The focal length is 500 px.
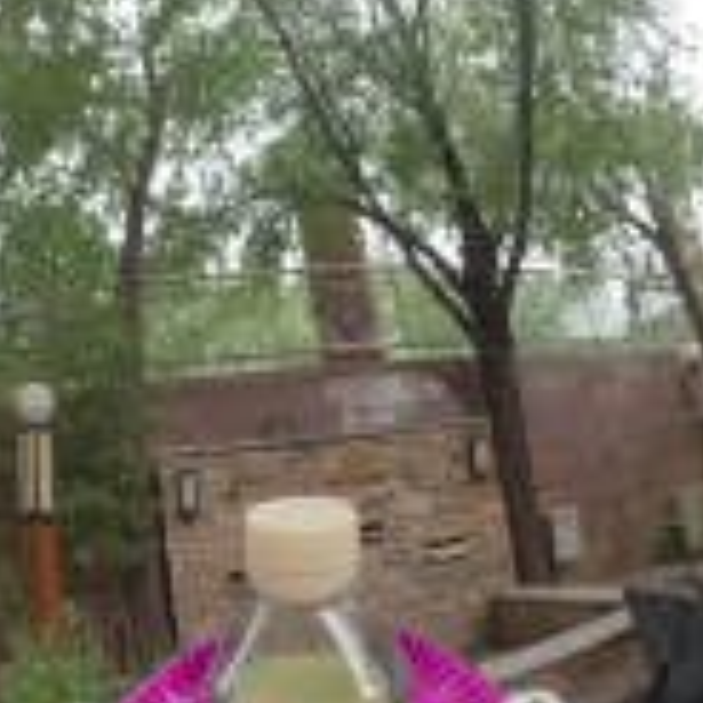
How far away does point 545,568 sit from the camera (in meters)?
3.601

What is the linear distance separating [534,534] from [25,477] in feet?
12.288

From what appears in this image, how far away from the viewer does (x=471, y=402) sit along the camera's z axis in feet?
13.476

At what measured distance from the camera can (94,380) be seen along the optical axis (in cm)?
281.4

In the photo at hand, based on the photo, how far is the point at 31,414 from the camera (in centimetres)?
256.5

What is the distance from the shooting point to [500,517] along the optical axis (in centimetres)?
384.1

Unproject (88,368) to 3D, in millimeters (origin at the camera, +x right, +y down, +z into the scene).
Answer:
(-1626, 61, 2811)

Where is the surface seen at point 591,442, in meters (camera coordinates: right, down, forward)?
(2.203, 0.748, 4.124)

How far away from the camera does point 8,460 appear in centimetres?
251.1

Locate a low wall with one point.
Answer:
[351, 425]

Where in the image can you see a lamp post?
(42, 494)

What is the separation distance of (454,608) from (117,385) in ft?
9.657

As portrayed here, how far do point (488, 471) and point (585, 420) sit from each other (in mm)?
1110

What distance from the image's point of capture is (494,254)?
164.26 inches

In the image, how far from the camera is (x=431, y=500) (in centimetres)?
371.2
